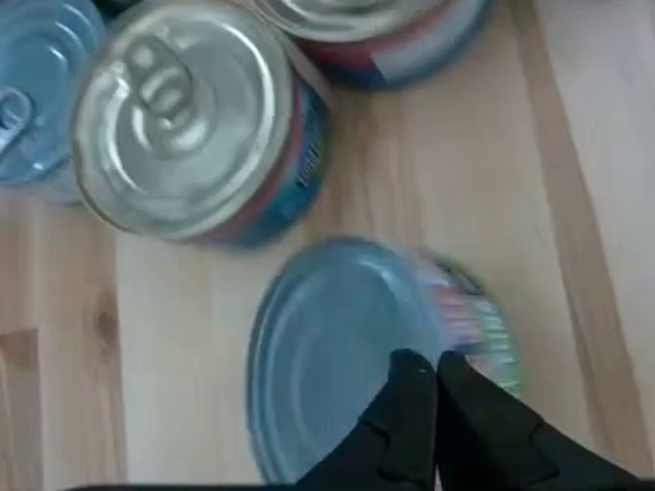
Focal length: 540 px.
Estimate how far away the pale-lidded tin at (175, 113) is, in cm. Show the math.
True size ≈ 8.8 cm
Opposite edges: (77, 102), (326, 131)
Apparent size = √((326 - 77)² + (131 - 102)²) = 251 px
Depth = focal length × true size / apparent size = 540 × 8.8 / 251 = 18.9 cm
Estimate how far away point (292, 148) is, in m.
0.173
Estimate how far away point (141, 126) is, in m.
0.184
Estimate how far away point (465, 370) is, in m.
0.096
